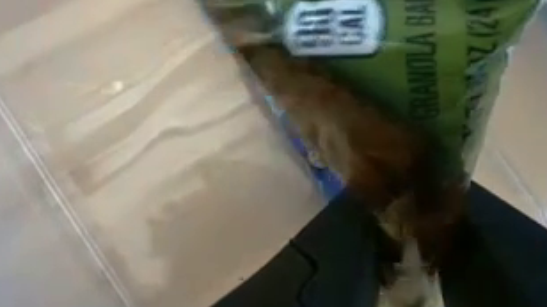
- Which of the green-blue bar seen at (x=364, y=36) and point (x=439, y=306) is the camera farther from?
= point (x=439, y=306)
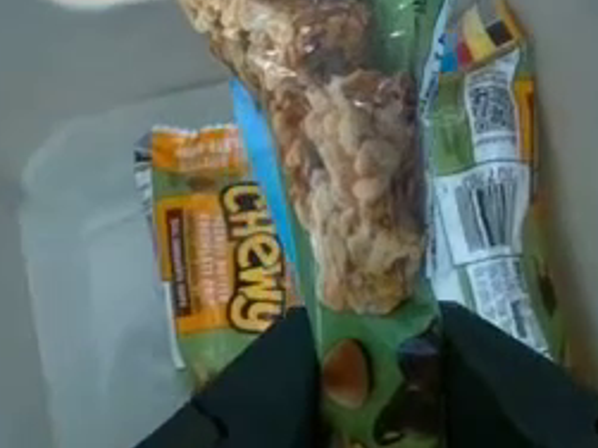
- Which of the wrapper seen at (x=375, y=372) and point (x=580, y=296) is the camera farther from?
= point (x=580, y=296)
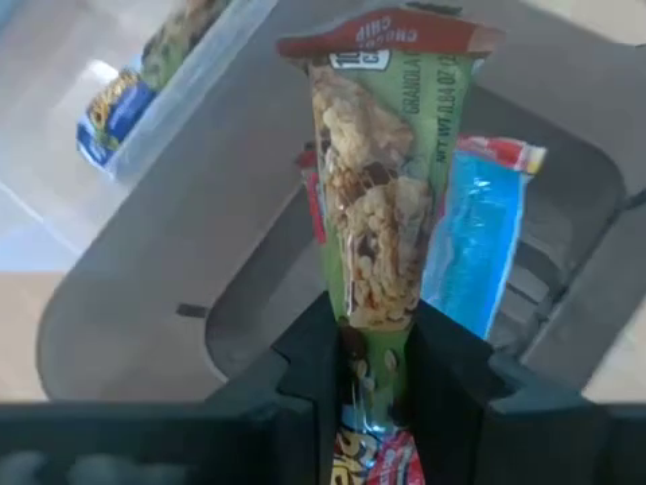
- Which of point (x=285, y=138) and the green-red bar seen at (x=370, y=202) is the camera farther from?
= point (x=285, y=138)
